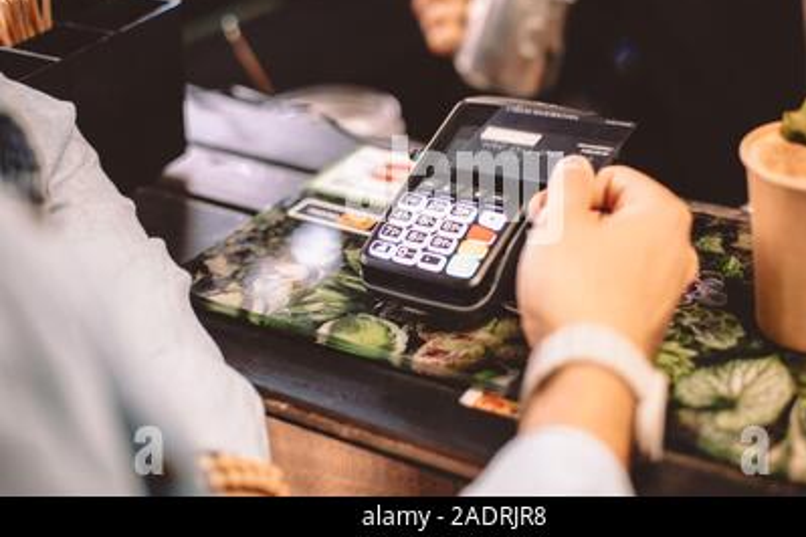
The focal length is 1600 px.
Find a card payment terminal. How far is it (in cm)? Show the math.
Pixel: (477, 200)
Edges: (386, 295), (564, 108)
Size in pixels = sqrt((564 - 386)^2 + (295 - 108)^2) = 258 px
Real size ≈ 14.0 cm
Depth = focal length * real size / size in pixels = 1600 * 14.0 / 258 = 86.8 cm
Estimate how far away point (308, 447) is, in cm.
80.5
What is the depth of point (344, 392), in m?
0.808
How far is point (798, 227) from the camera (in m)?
0.770
